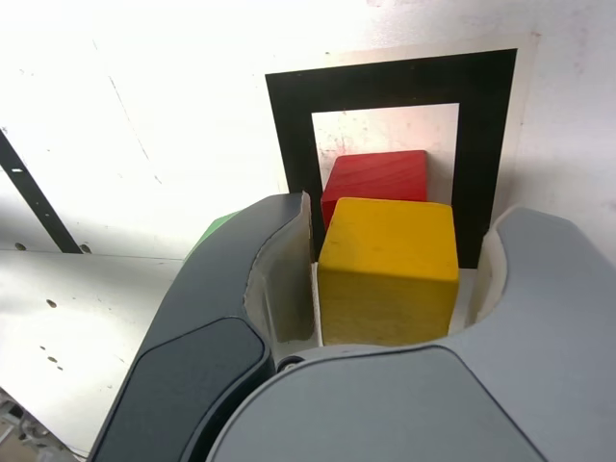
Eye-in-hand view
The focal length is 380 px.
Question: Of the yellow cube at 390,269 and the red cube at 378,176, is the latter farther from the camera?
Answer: Yes

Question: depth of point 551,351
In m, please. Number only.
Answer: 0.059

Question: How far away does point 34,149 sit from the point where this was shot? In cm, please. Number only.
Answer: 22.2

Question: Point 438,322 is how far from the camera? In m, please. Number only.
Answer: 0.112

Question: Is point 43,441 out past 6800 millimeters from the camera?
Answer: No

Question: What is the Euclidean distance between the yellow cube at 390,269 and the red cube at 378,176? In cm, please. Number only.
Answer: 5.8

